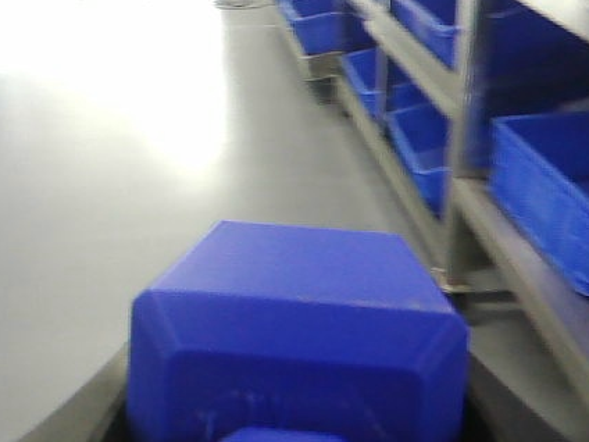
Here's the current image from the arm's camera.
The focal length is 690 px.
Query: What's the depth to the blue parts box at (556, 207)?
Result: The blue parts box at (556, 207) sits about 1160 millimetres away.
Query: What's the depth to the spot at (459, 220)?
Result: The spot at (459, 220) sits about 1615 millimetres away.
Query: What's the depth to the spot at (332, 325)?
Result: The spot at (332, 325) sits about 90 millimetres away.
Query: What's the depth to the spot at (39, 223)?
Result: The spot at (39, 223) sits about 2160 millimetres away.
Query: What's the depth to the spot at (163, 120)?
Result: The spot at (163, 120) sits about 2904 millimetres away.
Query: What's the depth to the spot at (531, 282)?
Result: The spot at (531, 282) sits about 1150 millimetres away.
